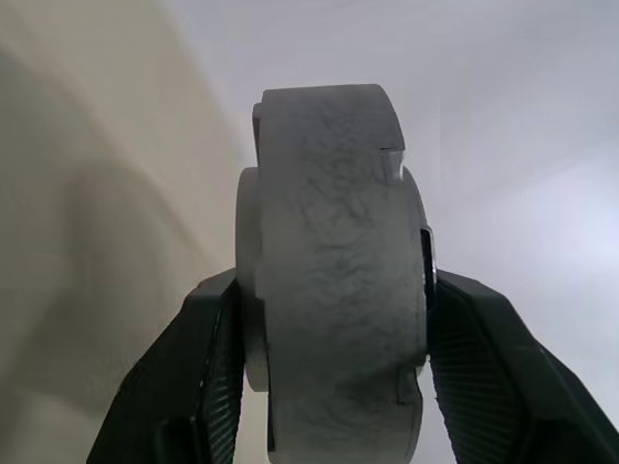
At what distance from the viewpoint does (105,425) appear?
0.200 ft

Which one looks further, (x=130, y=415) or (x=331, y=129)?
(x=331, y=129)

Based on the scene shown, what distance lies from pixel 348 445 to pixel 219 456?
0.028 m

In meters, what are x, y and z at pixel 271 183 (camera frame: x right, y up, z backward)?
(-0.008, 0.009, -0.084)

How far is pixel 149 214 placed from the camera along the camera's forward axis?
203 mm

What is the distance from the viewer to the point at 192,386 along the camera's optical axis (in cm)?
6.3

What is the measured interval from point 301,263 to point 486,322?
0.034m

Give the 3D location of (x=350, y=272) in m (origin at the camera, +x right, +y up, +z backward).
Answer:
(0.007, -0.007, -0.078)

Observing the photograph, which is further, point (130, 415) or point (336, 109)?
point (336, 109)

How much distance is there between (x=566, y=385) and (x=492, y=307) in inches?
0.70

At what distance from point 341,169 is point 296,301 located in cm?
2.7

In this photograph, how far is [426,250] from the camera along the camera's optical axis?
8.6 centimetres

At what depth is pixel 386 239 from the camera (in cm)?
8.0

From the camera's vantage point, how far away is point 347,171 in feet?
0.281

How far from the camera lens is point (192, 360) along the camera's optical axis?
6.7 centimetres

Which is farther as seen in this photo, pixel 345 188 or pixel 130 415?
pixel 345 188

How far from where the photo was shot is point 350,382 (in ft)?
0.262

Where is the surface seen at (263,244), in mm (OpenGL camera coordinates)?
(-8, -2, -79)

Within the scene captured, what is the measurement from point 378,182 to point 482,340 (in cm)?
3.4

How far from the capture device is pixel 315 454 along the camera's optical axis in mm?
86
